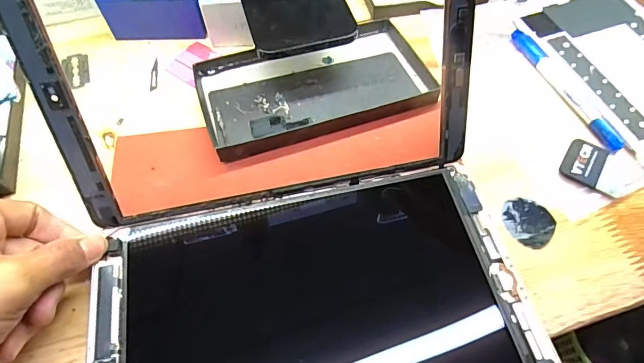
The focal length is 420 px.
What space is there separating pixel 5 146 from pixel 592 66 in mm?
455

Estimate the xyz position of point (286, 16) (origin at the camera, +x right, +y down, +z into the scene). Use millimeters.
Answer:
(-26, -121, 306)

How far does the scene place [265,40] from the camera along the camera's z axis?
0.963 ft

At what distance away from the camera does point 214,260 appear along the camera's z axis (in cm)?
61.7

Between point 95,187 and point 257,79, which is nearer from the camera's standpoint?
point 95,187

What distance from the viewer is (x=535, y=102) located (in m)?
0.332

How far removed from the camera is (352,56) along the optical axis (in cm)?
35.4

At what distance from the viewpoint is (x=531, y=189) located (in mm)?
295

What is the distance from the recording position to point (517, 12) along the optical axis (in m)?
0.373

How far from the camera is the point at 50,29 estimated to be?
0.363m

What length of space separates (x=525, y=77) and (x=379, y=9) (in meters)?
0.138

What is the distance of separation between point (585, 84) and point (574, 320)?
0.192 meters

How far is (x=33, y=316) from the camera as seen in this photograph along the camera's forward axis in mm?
214

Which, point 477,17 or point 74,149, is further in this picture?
point 477,17

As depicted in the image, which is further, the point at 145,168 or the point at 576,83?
the point at 576,83

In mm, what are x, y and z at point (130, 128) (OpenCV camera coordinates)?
(-148, -40, 321)

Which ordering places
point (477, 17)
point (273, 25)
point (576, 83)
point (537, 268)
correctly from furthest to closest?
point (477, 17) > point (576, 83) > point (273, 25) > point (537, 268)

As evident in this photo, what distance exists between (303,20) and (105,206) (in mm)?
186

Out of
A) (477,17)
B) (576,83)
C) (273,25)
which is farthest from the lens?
(477,17)

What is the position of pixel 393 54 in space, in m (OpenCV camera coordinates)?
(0.060, -0.108, 0.353)

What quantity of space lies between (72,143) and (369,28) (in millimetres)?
254

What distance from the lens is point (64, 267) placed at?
0.225 meters

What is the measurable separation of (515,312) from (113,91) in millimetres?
335
